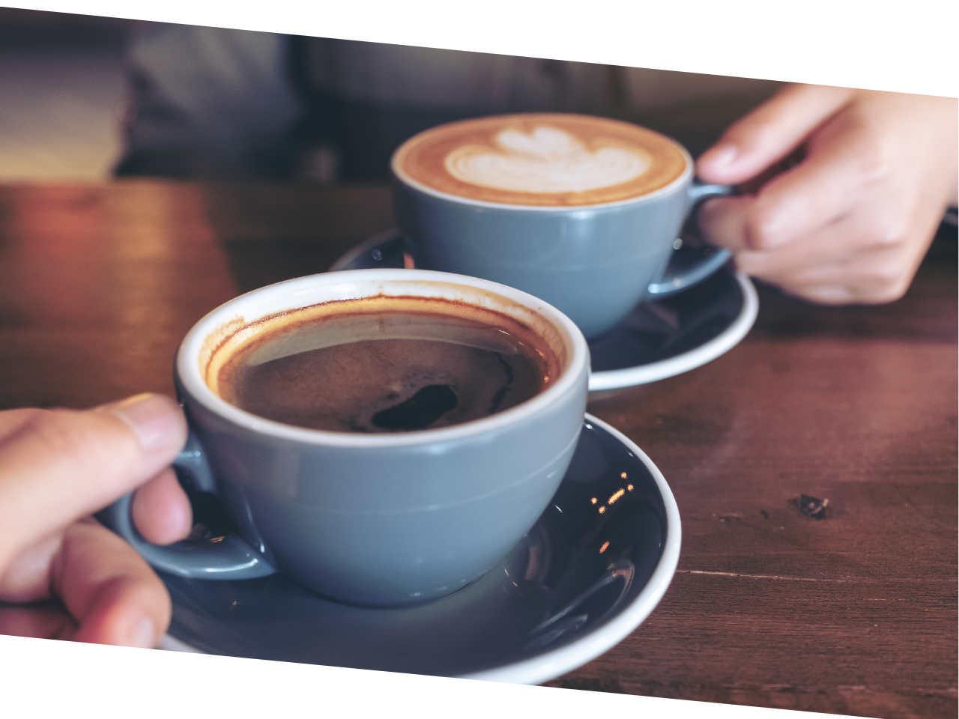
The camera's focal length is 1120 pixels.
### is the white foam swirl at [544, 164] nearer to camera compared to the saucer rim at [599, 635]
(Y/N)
N

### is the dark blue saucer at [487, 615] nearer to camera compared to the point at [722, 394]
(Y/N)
Y

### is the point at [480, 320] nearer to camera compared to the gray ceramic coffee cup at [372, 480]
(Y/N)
N

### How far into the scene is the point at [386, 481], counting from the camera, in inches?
9.5 inches

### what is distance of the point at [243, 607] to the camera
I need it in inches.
10.8 inches

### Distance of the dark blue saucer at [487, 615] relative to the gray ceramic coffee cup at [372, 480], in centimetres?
5.3 centimetres

